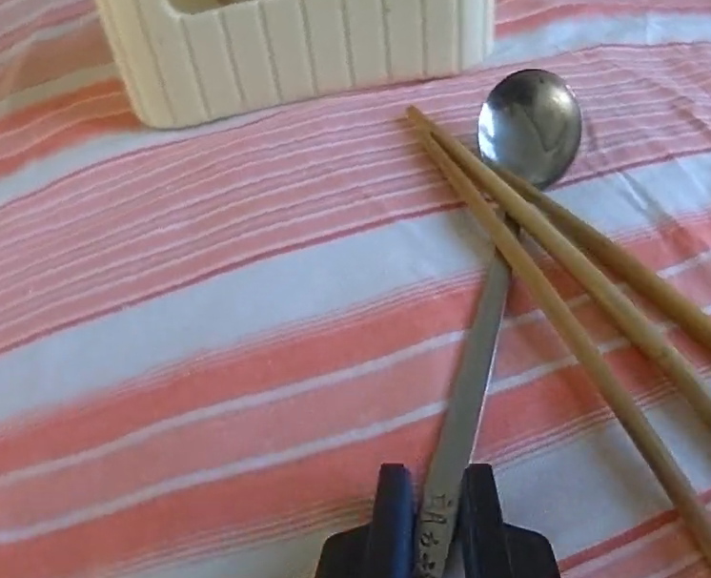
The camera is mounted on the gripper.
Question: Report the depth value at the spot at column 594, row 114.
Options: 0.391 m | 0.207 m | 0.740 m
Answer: 0.207 m

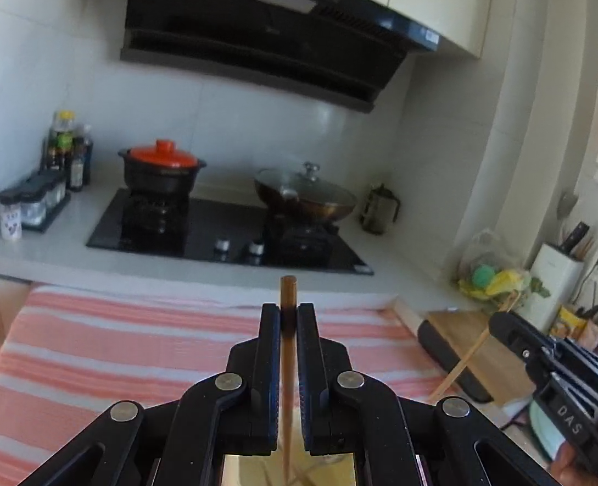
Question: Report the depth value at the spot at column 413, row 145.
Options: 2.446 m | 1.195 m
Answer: 1.195 m

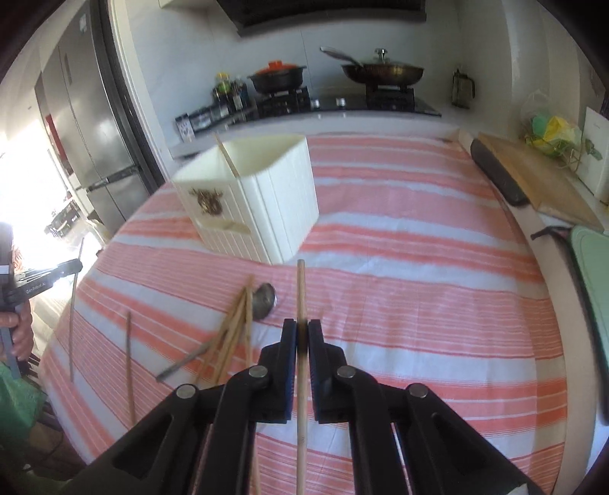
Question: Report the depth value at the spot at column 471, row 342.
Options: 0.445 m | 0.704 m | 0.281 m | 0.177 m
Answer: 0.177 m

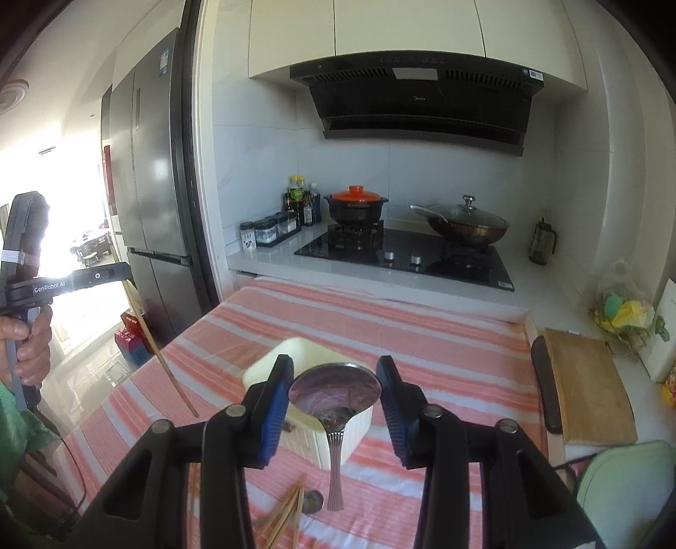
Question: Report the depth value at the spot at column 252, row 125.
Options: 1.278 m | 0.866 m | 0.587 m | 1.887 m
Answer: 0.866 m

